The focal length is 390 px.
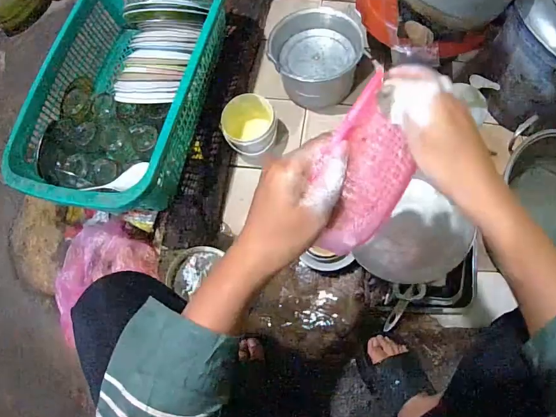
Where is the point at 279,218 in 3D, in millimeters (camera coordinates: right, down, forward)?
(1, 8, 305)

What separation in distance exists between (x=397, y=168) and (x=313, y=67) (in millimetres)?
660

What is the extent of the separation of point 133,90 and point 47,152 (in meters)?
0.244

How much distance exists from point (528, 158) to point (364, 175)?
66.7cm

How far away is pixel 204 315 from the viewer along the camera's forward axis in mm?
322

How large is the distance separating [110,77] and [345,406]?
88.5 cm

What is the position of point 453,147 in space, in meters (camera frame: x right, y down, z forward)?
(0.137, -0.047, 0.284)

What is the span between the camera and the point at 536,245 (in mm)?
253

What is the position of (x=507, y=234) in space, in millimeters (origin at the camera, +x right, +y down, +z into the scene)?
(173, 22, 262)

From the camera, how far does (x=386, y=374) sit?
67.5cm

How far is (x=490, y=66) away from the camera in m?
0.838

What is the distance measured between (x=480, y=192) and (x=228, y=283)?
21.5cm

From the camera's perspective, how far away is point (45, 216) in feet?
3.080

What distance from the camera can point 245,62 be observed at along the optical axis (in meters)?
0.999

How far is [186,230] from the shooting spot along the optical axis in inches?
35.44

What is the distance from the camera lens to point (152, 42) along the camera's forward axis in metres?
0.811

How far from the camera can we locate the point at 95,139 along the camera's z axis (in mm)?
788

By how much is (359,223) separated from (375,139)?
0.246 ft
